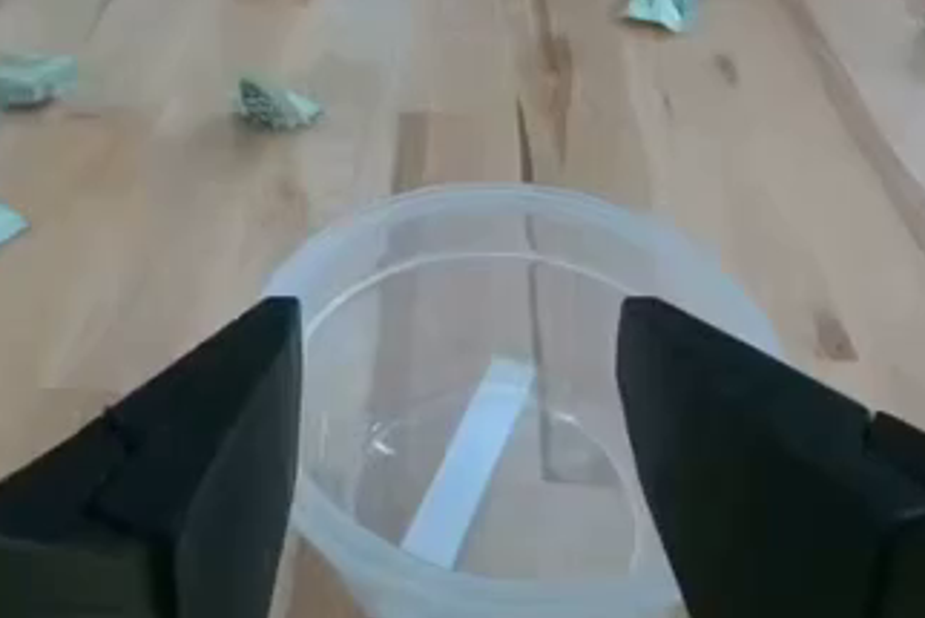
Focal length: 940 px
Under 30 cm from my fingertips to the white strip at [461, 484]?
yes

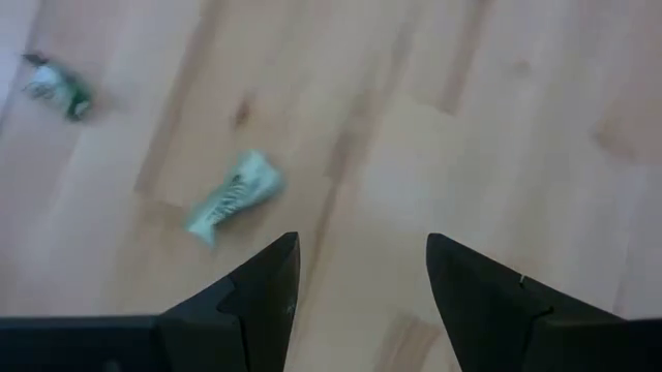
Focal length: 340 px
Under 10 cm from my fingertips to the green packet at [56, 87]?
no

